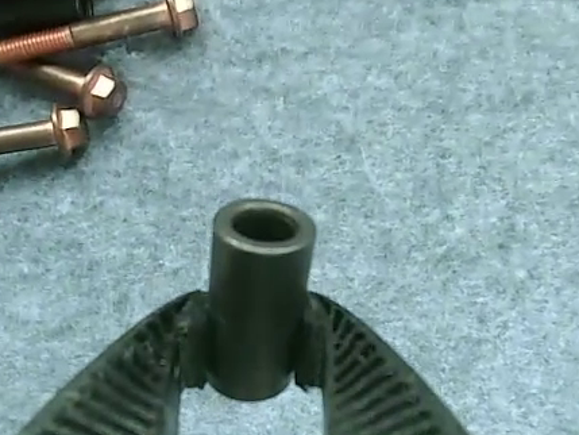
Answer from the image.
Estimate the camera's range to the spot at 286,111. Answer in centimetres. 22.8 cm.
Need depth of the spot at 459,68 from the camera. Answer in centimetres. 22.8 cm.
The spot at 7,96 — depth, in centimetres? 23.0 cm.
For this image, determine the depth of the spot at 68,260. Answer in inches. 8.9 in.
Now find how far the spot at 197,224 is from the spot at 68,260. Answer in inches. 1.9 in.
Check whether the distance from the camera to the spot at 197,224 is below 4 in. No.
